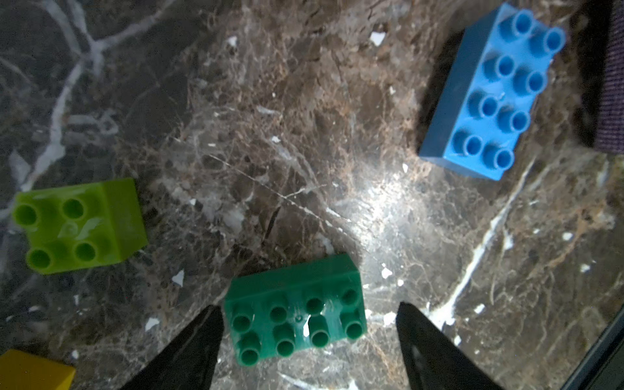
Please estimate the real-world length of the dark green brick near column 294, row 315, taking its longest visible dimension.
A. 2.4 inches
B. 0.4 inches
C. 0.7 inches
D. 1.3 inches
A. 2.4 inches

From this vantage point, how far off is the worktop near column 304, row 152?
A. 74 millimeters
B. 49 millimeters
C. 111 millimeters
C. 111 millimeters

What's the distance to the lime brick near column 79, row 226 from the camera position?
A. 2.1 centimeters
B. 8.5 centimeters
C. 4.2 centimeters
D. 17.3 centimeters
B. 8.5 centimeters

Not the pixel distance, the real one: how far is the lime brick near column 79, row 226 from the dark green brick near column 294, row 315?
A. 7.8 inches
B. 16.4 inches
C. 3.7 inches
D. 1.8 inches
C. 3.7 inches

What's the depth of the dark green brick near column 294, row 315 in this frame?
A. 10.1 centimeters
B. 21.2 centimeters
A. 10.1 centimeters

